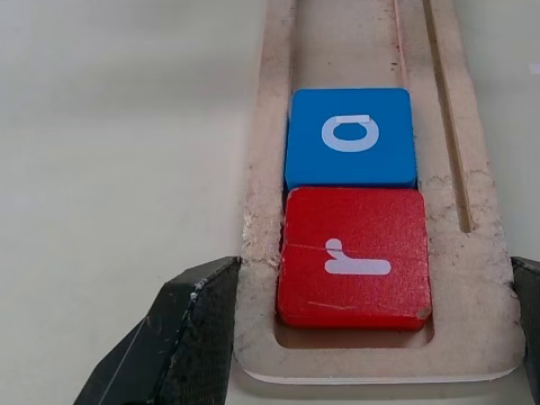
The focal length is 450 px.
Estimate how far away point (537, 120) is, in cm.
12.1
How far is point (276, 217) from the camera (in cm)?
10.2
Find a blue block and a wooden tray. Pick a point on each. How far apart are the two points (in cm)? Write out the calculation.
Blue block: at (349, 134), depth ≈ 10.9 cm
Wooden tray: at (344, 27), depth ≈ 13.9 cm
Offset across the image ≈ 4.1 cm
Depth offset = 13.9 - 10.9 = 3.0 cm
Straight-line distance = sqrt(offset across the image^2 + depth offset^2) = sqrt(4.1^2 + 3.0^2) = 5.1 cm
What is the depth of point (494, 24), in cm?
14.1
